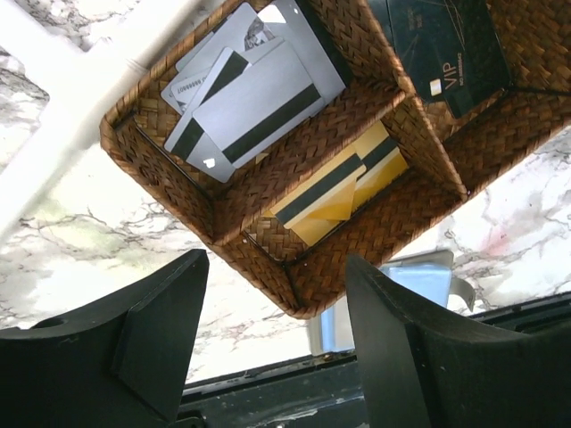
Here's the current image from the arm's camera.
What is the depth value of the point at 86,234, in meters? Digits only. 0.280
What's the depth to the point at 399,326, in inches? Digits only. 3.1
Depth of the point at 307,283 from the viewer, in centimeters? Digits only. 28.8
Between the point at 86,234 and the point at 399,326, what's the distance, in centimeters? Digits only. 27.6
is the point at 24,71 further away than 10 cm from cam yes
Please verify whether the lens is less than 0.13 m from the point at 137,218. no
